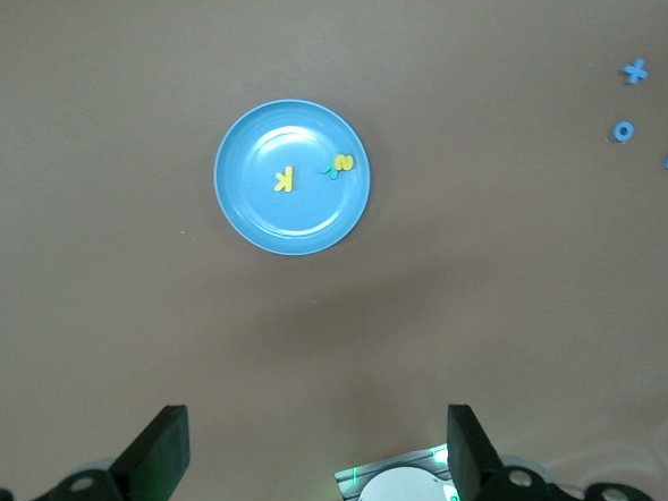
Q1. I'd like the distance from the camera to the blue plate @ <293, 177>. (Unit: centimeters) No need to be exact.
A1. 58 centimeters.

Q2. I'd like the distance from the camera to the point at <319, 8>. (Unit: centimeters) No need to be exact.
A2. 54 centimeters.

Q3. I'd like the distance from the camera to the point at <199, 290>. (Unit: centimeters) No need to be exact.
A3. 62 centimeters.

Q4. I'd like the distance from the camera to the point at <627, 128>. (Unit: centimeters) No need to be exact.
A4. 57 centimeters.

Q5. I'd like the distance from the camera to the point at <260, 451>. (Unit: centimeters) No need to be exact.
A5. 68 centimeters.

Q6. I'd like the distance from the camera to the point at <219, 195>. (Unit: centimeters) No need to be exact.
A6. 57 centimeters.

